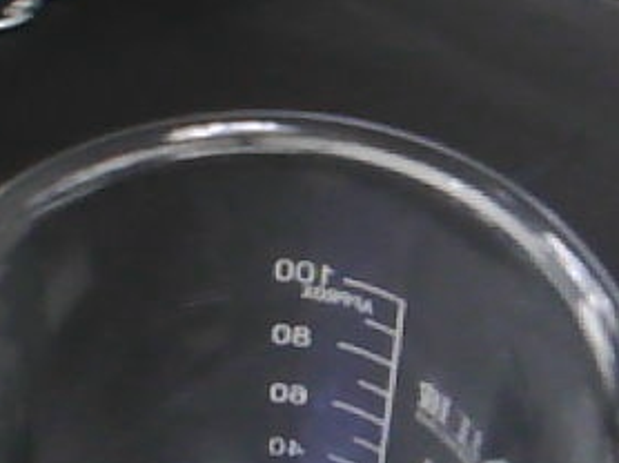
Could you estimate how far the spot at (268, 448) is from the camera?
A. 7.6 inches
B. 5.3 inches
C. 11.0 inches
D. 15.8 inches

B

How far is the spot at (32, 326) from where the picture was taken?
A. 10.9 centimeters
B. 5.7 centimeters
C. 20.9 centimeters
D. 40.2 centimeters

A

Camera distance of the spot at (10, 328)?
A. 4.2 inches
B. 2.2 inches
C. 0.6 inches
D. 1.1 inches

A

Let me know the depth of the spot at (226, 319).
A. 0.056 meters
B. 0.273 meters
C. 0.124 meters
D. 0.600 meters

C

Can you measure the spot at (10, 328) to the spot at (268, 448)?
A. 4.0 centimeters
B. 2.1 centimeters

A

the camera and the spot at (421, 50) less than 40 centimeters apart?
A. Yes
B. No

B

